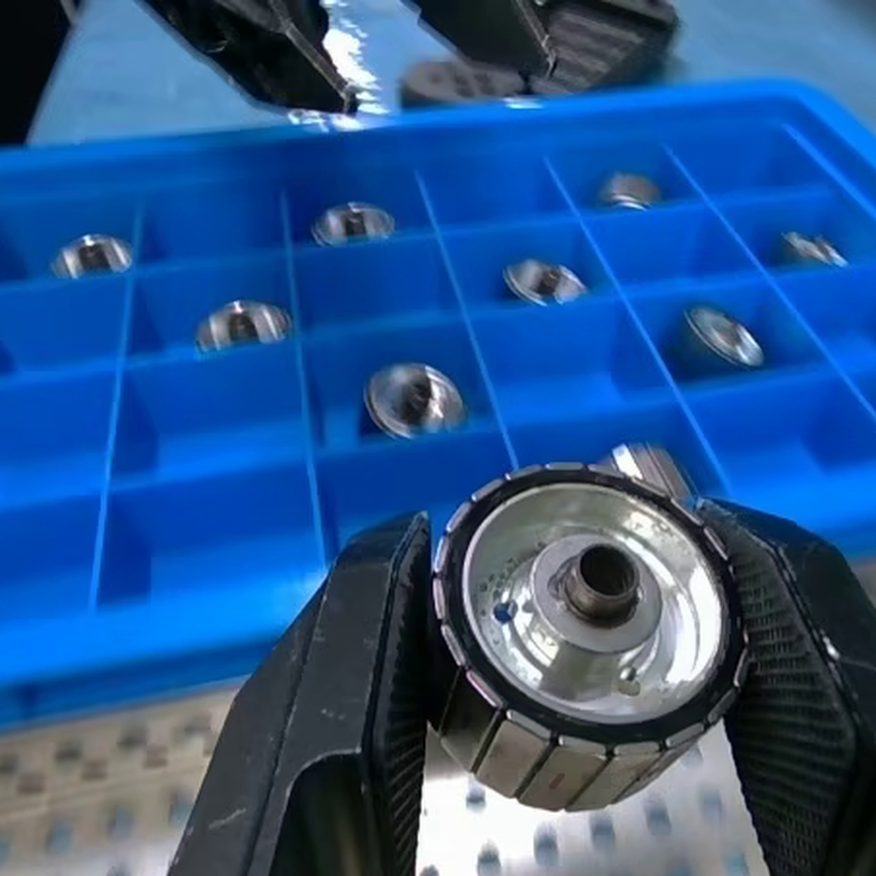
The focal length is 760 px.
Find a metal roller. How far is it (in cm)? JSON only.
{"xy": [592, 637], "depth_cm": 7.5}
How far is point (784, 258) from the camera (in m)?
0.291
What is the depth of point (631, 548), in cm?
8.6
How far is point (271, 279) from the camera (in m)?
0.269
